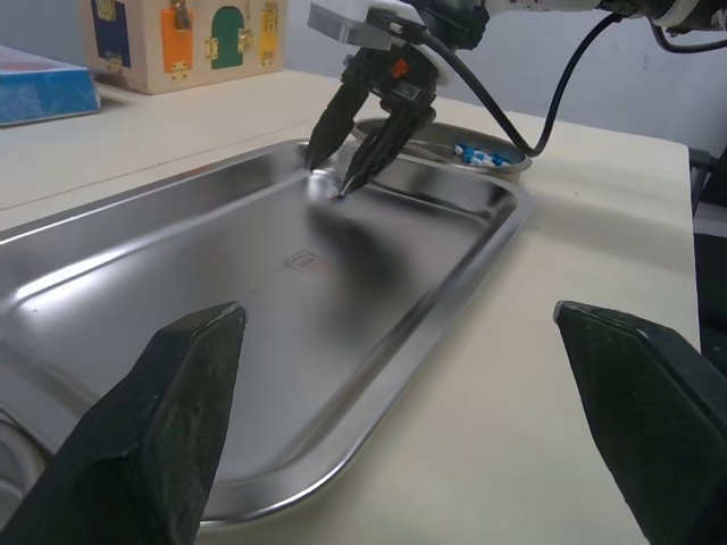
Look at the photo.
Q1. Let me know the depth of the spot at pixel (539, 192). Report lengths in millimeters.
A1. About 380 mm

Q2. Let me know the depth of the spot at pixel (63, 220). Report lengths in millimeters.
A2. About 236 mm

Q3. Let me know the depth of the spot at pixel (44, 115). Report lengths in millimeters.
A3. About 450 mm

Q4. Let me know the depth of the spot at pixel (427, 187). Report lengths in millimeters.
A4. About 345 mm

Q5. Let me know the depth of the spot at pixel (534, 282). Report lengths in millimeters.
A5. About 257 mm

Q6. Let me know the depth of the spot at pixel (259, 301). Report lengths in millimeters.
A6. About 224 mm

